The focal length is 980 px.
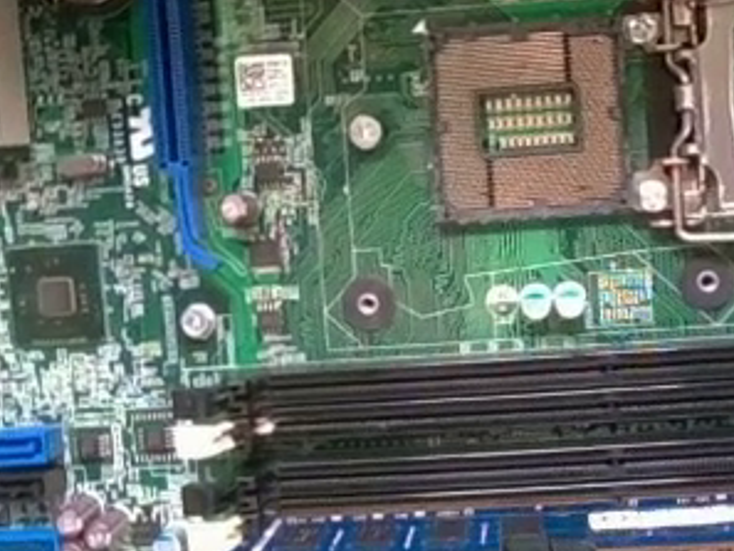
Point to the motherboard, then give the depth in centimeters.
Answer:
[381, 208], 21.9 centimeters

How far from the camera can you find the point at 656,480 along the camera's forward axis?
8.15 inches

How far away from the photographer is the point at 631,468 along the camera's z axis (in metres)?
0.21

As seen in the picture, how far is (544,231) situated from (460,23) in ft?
0.16

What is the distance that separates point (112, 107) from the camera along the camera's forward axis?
228mm

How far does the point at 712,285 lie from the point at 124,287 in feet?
0.43

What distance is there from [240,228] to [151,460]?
2.28 inches

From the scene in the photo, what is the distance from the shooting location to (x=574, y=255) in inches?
8.34

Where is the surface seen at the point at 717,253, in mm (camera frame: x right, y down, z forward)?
(77, -5, 207)

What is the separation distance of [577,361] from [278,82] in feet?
0.30

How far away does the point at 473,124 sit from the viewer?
213mm

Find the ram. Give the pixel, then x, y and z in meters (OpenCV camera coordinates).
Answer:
(431, 534), at (0.013, 0.053, 0.200)

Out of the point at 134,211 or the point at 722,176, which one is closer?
the point at 722,176

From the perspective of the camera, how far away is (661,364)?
20.6 cm

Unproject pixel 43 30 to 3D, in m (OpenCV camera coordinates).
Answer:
(-0.073, -0.055, 0.230)

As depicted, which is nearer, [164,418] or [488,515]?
[488,515]

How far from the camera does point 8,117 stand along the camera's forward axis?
222 millimetres

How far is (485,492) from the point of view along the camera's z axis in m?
0.21
